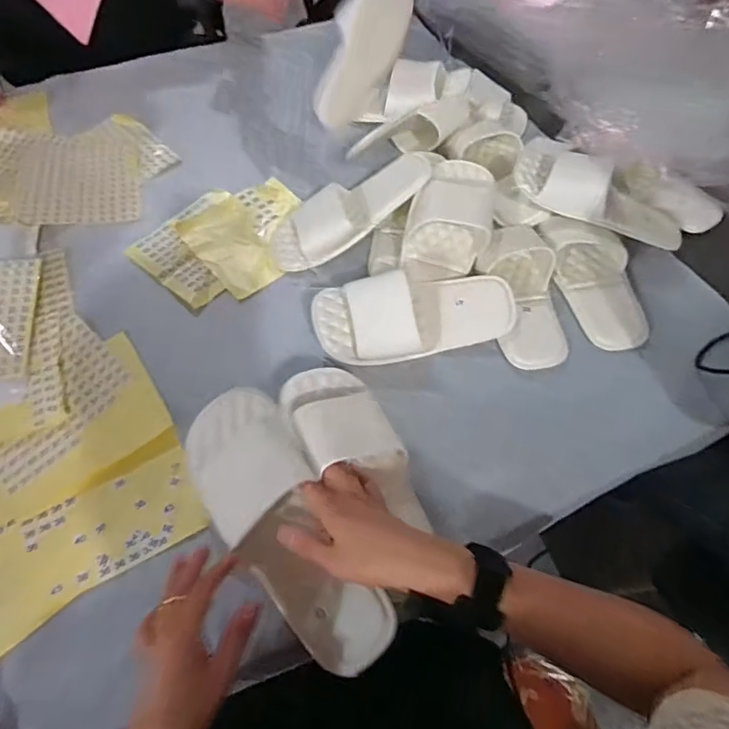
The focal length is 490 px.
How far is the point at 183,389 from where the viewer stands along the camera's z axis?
0.586 m

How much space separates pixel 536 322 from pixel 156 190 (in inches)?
22.42

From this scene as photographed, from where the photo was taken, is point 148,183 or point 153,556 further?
point 148,183

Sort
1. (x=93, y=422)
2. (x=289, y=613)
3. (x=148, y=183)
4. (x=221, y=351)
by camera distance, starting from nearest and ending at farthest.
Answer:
(x=289, y=613)
(x=93, y=422)
(x=221, y=351)
(x=148, y=183)

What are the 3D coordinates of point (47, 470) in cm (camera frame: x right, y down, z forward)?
(-33.8, 11.3, 52.5)

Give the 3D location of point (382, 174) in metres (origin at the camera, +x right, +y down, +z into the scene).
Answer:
(0.026, -0.270, 0.699)

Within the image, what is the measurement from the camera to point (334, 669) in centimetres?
41.8

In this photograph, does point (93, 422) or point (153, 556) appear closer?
point (153, 556)

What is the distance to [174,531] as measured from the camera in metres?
0.487

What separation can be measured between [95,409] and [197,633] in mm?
308

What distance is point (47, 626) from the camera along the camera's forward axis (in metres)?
0.448

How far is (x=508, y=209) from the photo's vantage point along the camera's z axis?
0.655 m

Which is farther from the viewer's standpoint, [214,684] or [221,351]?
[221,351]

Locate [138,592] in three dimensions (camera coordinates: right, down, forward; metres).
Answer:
(-0.219, 0.220, 0.475)

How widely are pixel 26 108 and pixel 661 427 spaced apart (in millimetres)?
1010

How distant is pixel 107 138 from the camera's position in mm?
770

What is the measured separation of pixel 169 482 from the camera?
0.511m

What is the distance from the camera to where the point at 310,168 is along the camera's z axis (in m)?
0.777

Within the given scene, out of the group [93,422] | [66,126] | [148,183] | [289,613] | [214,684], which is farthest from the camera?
[66,126]

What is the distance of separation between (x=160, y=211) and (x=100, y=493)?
0.412m

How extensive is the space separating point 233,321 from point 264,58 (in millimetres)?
546

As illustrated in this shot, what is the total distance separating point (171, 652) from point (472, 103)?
751 mm

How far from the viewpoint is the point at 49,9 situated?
33.48 inches
